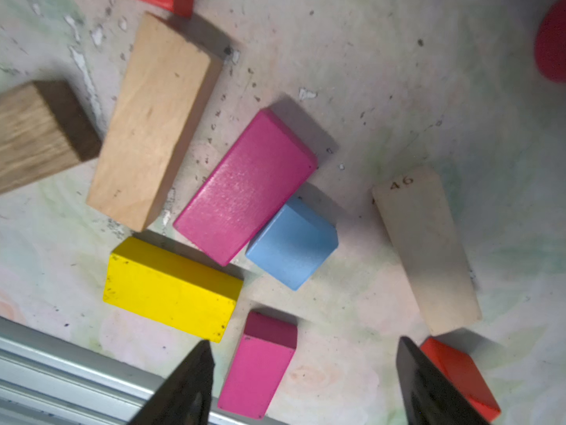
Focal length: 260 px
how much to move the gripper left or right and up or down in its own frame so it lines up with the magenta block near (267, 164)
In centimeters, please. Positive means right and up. -1.2, +5.4
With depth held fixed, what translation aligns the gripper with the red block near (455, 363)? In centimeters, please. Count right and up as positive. +8.1, -4.5
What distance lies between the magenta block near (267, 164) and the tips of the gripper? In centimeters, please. 6.3
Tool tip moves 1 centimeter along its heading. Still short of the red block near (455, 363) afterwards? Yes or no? yes
